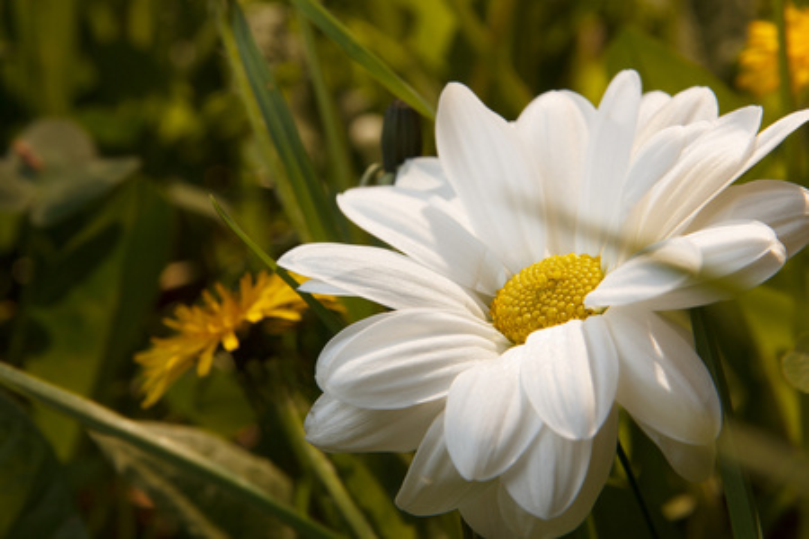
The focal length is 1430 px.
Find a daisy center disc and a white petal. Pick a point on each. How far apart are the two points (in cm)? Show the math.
Daisy center disc: at (545, 295), depth ≈ 18.0 cm
White petal: at (380, 277), depth ≈ 17.4 cm
Offset in the image plane ≈ 2.1 cm
Depth offset = 18.0 - 17.4 = 0.6 cm
Distance = √(offset in the image plane² + depth offset²) = √(2.1² + 0.6²) = 2.2 cm
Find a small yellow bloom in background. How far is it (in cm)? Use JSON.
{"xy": [216, 329], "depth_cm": 20.1}
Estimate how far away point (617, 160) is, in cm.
17.8
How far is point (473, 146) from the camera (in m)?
0.187
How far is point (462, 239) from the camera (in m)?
0.189
